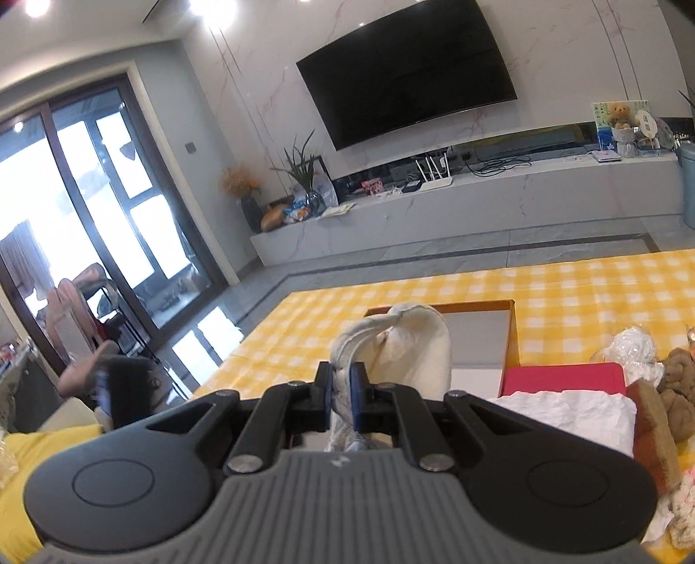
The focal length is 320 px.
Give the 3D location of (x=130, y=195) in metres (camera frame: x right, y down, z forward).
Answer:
(-1.843, -0.844, 2.302)

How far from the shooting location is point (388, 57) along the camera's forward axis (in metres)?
1.509

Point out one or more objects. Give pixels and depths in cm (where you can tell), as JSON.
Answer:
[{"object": "limp cream cloth pouch", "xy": [411, 343]}, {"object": "yellow checked tablecloth", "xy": [578, 286], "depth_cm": 47.5}]

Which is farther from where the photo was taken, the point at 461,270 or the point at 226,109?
the point at 226,109

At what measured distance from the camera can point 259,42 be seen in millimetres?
1866

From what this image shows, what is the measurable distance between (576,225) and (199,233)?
2.875 metres

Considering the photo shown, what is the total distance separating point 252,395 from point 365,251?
1729mm

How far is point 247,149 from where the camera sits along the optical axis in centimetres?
253.9

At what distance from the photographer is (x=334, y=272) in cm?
213.6

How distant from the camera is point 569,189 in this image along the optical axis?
4.362 ft

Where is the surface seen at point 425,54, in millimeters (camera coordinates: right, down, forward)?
(455, -1321, 1402)

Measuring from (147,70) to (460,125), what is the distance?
2.680 meters

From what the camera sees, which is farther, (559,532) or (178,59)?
(178,59)

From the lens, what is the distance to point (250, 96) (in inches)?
86.52

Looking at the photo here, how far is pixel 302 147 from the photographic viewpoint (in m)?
2.275

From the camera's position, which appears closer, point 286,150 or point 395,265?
point 395,265

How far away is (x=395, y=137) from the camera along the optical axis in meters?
1.902

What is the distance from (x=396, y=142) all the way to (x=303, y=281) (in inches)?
44.43
